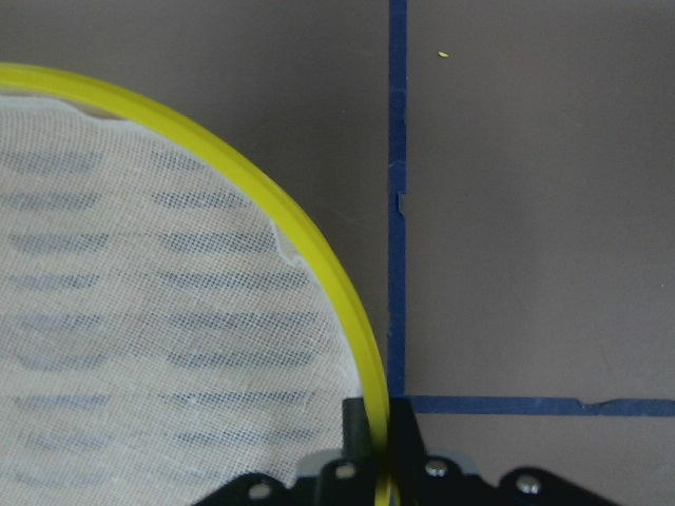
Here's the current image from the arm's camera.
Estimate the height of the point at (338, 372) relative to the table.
0.109 m
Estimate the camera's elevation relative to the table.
0.274 m
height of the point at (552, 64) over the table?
0.000 m
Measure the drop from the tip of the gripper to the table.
0.116 m
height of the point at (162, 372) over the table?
0.103 m
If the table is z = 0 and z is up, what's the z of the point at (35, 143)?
0.118 m
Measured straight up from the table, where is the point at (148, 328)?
0.106 m
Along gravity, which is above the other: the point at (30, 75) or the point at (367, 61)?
the point at (30, 75)
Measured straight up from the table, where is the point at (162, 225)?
0.110 m
